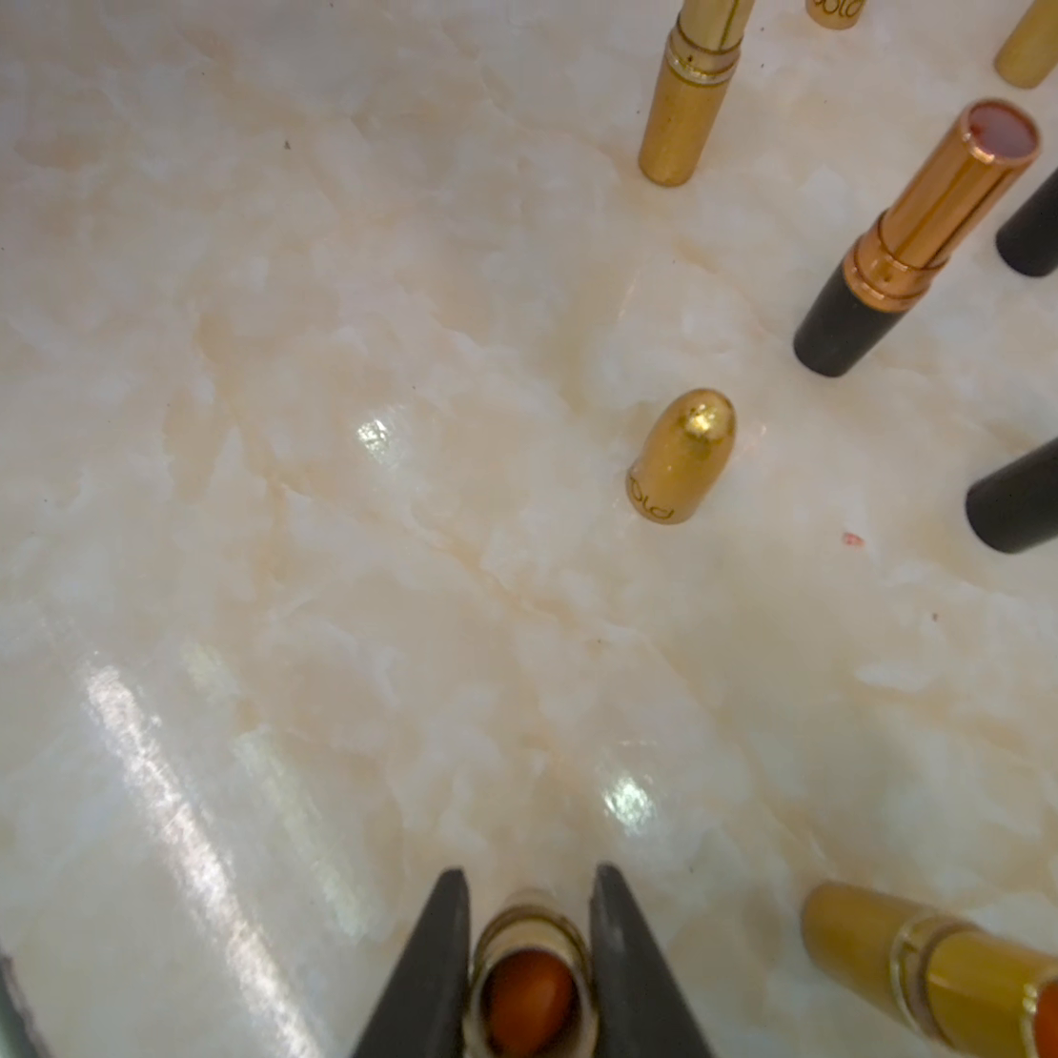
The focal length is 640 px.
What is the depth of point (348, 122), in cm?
19.6
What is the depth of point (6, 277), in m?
0.172
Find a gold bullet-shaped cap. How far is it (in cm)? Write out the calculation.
Pixel: (685, 450)
Edge pixels: (649, 434), (717, 476)
Span in the image = √((717 - 649)² + (476 - 434)²) = 80 px
Real span ≈ 1.7 cm
Depth = focal length · real span / span in the image = 640 · 1.7 / 80 = 13.6 cm
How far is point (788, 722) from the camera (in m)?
0.150
